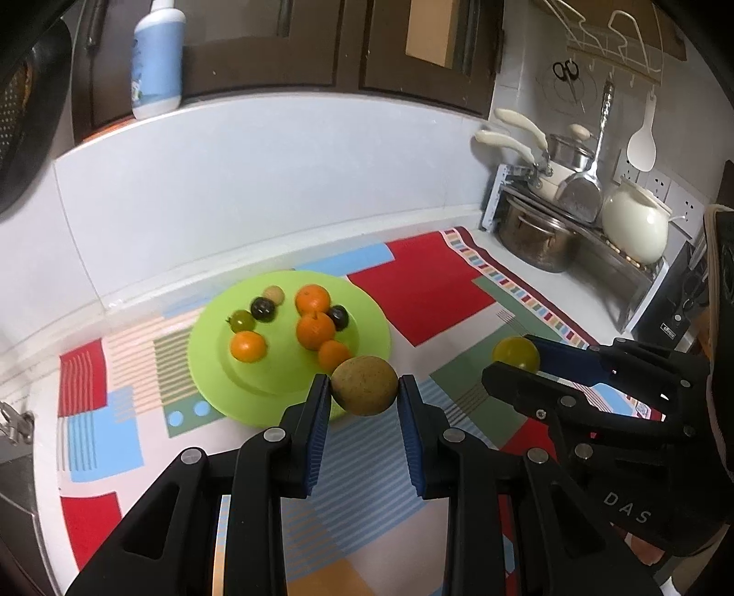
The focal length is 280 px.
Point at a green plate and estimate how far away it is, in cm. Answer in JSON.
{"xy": [253, 394], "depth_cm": 23.8}
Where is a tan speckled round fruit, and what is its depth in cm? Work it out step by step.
Location: (363, 383)
Edge pixels: (332, 388), (398, 383)
Span in the image = √((398 − 332)² + (388 − 383)²) = 66 px
Physical span ≈ 2.7 cm
Depth = focal length × physical span ÷ span in the image = 280 × 2.7 ÷ 66 = 11.5 cm
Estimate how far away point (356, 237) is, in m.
0.410
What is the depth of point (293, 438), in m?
0.081
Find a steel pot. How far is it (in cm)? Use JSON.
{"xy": [531, 234], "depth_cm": 46.4}
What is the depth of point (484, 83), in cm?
41.8
